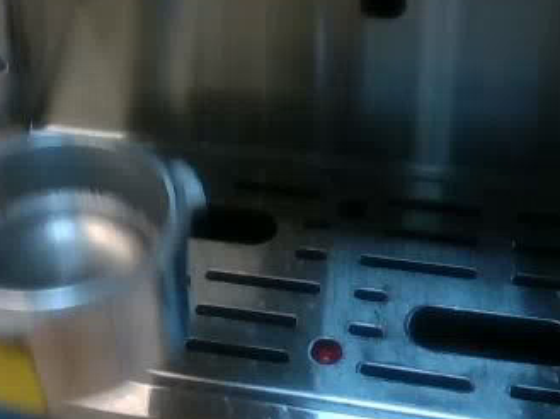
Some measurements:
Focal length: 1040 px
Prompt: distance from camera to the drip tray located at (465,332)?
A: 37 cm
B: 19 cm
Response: A: 37 cm

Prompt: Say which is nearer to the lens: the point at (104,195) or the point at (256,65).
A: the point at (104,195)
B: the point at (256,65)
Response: A: the point at (104,195)

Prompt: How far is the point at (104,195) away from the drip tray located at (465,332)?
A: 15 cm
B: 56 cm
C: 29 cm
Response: A: 15 cm

